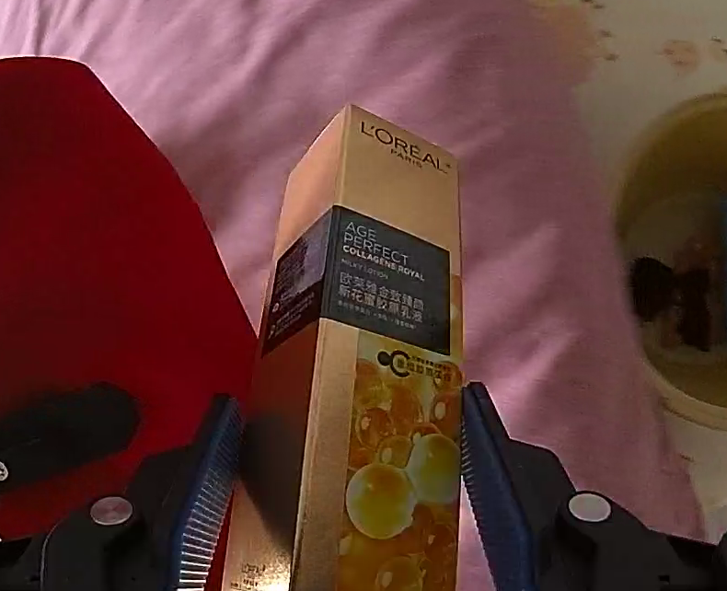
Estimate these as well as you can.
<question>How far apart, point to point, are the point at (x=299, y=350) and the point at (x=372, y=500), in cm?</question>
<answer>3.3 centimeters</answer>
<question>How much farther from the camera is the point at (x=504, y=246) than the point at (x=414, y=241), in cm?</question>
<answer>That's about 11.9 centimeters.</answer>
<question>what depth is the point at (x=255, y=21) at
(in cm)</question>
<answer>Its depth is about 31.5 centimeters.</answer>
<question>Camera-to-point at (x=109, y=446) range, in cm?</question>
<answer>Maybe 13.3 centimeters.</answer>
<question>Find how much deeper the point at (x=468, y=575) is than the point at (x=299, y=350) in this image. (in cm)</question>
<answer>by 12.0 centimeters</answer>
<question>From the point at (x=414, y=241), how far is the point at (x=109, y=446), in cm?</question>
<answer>Close to 9.4 centimeters.</answer>
